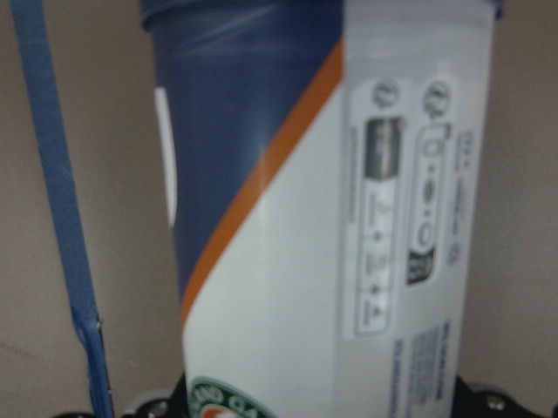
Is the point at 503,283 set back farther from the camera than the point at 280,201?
yep

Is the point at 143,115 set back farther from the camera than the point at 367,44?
yep

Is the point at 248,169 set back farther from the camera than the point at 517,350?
nope

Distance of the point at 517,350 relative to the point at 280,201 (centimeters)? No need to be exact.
roughly 15 cm

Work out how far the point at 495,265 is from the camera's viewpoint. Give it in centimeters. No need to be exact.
15 cm or so.

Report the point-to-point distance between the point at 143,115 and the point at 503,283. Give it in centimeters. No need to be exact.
About 15 cm apart.

